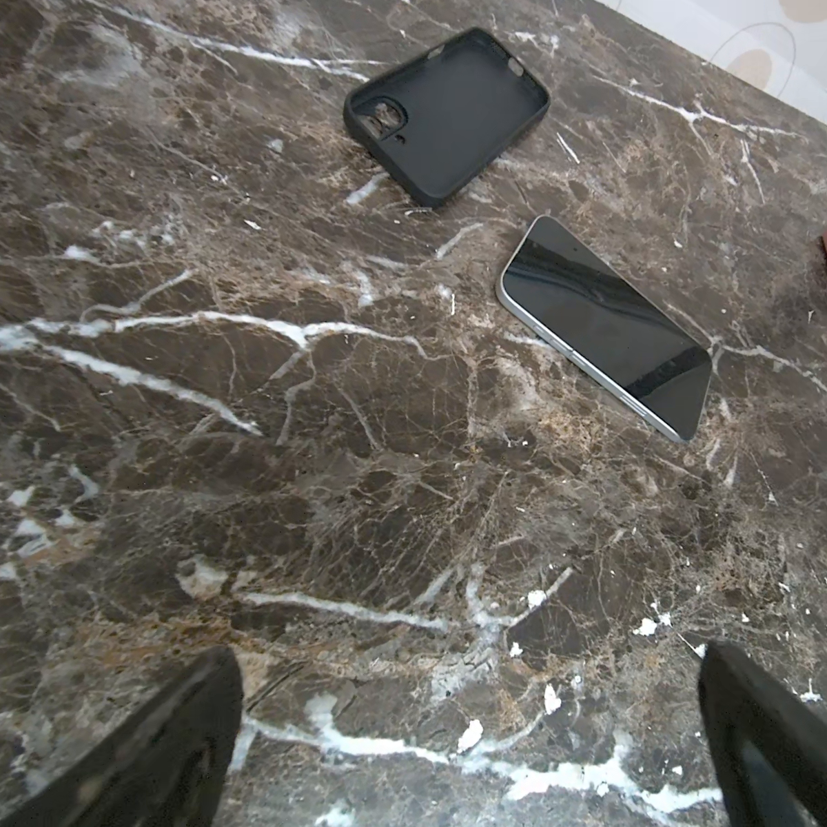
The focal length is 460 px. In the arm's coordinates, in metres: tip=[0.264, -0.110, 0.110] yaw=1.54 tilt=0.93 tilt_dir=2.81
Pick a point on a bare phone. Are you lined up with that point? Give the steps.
Bare phone: at (562, 288)
Spot straight below the gripper: (369, 655)
Error right in the image ≈ 0.094 m
Error up in the image ≈ 0.181 m
Image right, in the arm's axes = (cos(yaw), sin(yaw)) = (cos(1.54), sin(1.54)) = (0.031, 1.000)
Image up, in the arm's axes = (-sin(yaw), cos(yaw)) = (-1.000, 0.031)
Move = error right × image right + error up × image up = 0.094 × (0.031, 1.000) + 0.181 × (-1.000, 0.031) = (-0.178, 0.100) m
Target = tip + move = (0.264, -0.110) + (-0.178, 0.100) = (0.086, -0.010) m
Distance to move = √((-0.178)² + 0.100²) = 0.204 m
Lined up (within 0.02 m)? 0.204 ≥ 0.02, so no
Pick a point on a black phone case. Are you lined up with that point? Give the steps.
Black phone case: at (465, 93)
Spot straight below the gripper: (369, 655)
Error right in the image ≈ 0.034 m
Error up in the image ≈ 0.311 m
Image right, in the arm's axes = (cos(yaw), sin(yaw)) = (cos(1.54), sin(1.54)) = (0.031, 1.000)
Image up, in the arm's axes = (-sin(yaw), cos(yaw)) = (-1.000, 0.031)
Move = error right × image right + error up × image up = 0.034 × (0.031, 1.000) + 0.311 × (-1.000, 0.031) = (-0.310, 0.044) m
Target = tip + move = (0.264, -0.110) + (-0.310, 0.044) = (-0.046, -0.066) m
Distance to move = √((-0.310)² + 0.044²) = 0.313 m
Lined up (within 0.02 m)? 0.313 ≥ 0.02, so no
